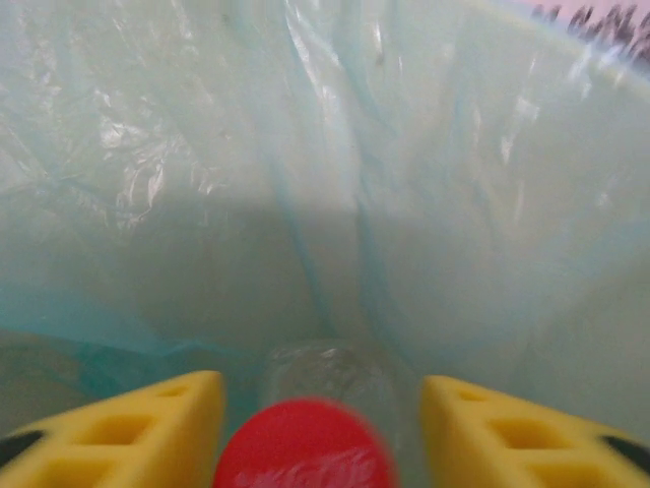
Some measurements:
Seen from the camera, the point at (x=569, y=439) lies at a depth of six centimetres.
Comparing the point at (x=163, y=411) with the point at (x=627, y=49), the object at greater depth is the point at (x=627, y=49).
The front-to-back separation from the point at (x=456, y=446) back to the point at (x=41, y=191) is four centimetres.
